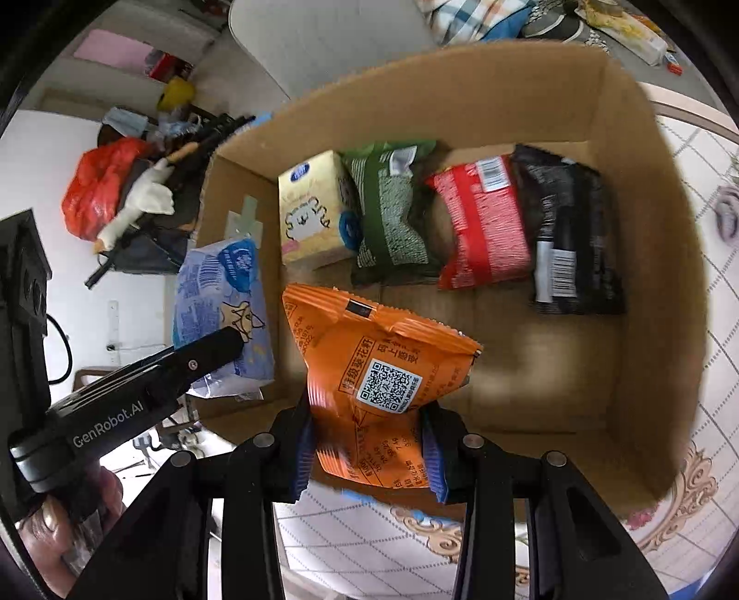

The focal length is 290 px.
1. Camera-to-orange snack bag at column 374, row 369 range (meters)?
0.088 m.
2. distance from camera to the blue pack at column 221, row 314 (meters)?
0.154 m.
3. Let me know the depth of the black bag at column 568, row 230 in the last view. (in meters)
0.143 m.
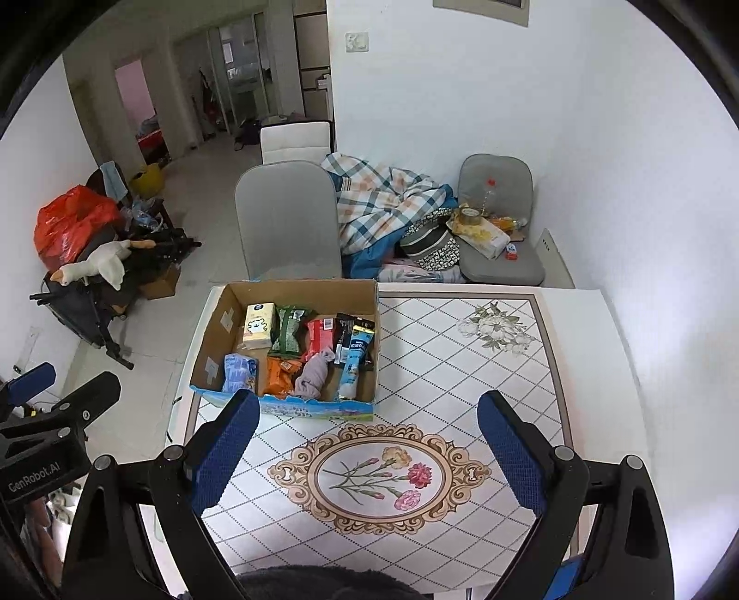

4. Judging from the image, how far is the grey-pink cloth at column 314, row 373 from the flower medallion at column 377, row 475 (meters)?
0.219 m.
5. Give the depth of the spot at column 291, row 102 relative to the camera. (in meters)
2.960 m.
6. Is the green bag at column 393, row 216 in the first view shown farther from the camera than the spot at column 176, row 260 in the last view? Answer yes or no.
No.
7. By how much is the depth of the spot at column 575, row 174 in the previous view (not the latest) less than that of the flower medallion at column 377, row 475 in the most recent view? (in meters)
0.305 m.
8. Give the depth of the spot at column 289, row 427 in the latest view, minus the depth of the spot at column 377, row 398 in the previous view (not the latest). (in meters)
0.406 m.
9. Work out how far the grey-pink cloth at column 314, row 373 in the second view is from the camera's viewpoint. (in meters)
0.507 m.
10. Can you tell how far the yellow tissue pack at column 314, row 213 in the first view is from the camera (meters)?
0.214 m.
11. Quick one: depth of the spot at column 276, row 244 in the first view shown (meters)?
0.289 m.
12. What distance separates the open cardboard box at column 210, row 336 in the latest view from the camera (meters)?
0.507 m.
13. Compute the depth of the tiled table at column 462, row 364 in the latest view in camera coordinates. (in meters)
0.560 m.
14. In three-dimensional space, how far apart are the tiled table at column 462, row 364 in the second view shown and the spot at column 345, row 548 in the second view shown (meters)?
0.424 m.
